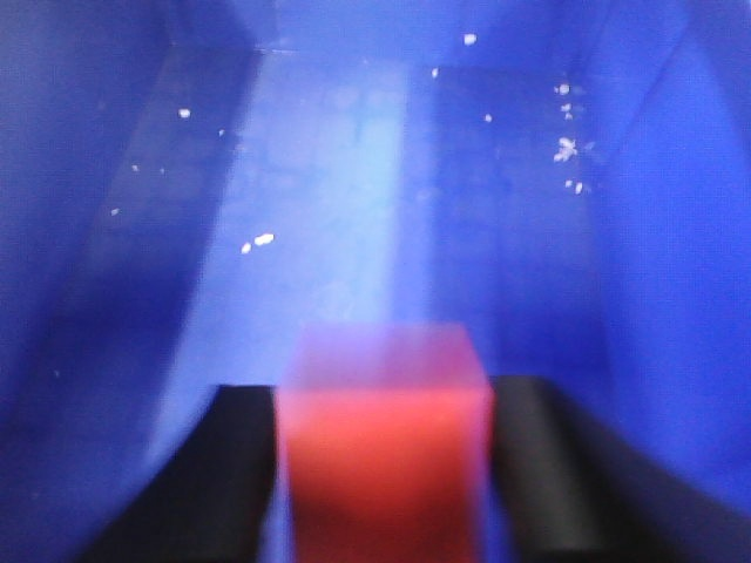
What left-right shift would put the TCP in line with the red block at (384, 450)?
right: 0.001m
